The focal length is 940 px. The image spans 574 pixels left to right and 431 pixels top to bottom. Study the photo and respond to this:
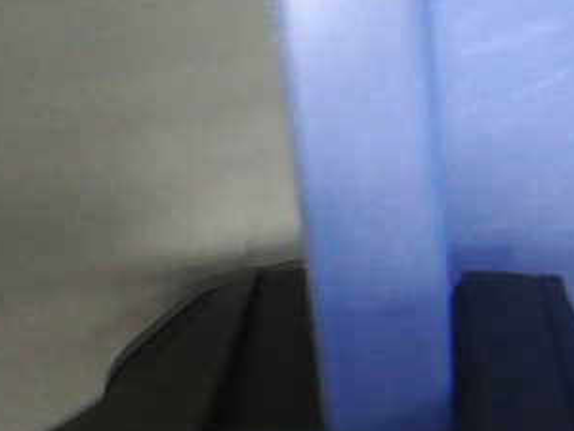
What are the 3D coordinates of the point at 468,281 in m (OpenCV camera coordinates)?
(0.021, 0.008, 0.109)

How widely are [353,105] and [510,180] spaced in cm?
4.4

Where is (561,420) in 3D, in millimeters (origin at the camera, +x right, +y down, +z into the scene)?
(24, 18, 81)

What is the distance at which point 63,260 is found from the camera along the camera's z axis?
1015mm

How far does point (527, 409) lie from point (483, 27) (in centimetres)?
5.3

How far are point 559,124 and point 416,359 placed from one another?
0.044 m

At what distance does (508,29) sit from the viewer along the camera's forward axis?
4.58 inches

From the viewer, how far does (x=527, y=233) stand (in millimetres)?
126

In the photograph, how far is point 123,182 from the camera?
1.004 meters

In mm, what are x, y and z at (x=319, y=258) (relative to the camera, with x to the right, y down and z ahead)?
(3, 4, 92)

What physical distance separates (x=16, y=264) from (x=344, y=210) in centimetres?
96.8

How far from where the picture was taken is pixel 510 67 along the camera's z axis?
11.8 cm

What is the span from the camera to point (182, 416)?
0.271 ft

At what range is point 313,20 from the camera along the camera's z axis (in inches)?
3.31

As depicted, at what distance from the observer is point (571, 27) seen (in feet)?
0.381

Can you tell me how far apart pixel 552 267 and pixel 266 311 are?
45 millimetres

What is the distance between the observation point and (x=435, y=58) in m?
0.118
